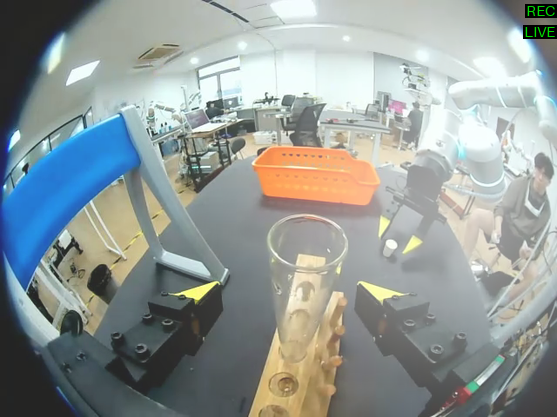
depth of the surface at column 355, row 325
roughly 7.9 in
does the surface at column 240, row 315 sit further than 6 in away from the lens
yep
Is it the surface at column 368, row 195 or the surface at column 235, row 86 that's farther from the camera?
the surface at column 235, row 86
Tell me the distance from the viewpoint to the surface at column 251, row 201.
roughly 17.5 in
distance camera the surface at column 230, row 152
roughly 94.6 in
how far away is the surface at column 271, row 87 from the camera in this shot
roughly 166.5 in
